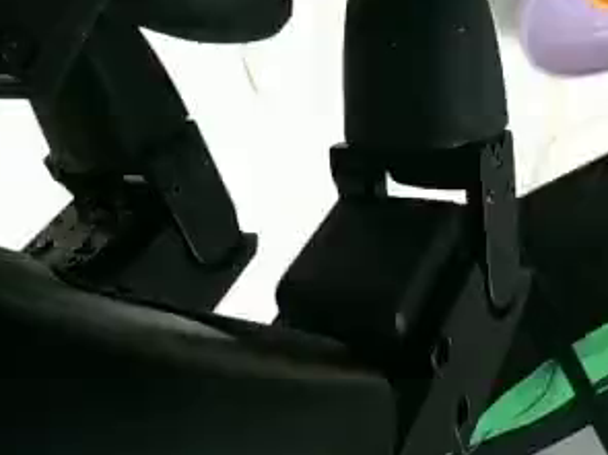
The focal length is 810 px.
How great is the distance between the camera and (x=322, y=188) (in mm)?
452

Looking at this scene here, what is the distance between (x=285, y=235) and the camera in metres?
0.49

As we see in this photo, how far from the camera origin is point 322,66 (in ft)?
1.16

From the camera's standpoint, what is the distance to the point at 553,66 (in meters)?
0.39

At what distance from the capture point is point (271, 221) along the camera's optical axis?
462mm

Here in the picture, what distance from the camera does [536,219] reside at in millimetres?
948

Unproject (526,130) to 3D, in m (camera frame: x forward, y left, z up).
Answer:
(0.502, -0.142, 0.062)

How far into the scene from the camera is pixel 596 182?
95.9cm

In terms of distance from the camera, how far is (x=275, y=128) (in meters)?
0.38

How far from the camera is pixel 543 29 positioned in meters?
0.37
